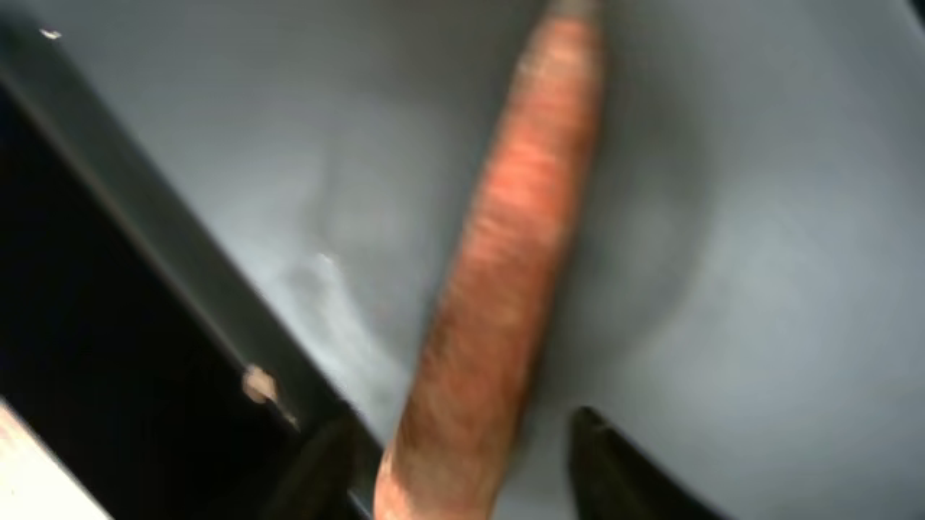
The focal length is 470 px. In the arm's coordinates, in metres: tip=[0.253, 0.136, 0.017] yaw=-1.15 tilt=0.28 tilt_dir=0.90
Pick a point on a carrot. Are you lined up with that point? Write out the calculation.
Carrot: at (444, 461)
Spot straight below the gripper: (459, 427)
Gap right in the image: about -0.003 m
Gap up in the image: about -0.007 m
Image right, in the arm's axes = (cos(yaw), sin(yaw)) = (cos(-1.15), sin(-1.15)) = (0.408, -0.913)
Image up, in the arm's axes = (-sin(yaw), cos(yaw)) = (0.913, 0.408)
Move = gap right * image right + gap up * image up = -0.003 * (0.408, -0.913) + (-0.007) * (0.913, 0.408) = (-0.008, 0.000) m
Target = tip + move = (0.253, 0.136) + (-0.008, 0.000) = (0.245, 0.136) m
Length of the move = sqrt((-0.008)^2 + 0.000^2) = 0.008 m
Lined up (within 0.02 m)? 0.008 < 0.02, so yes
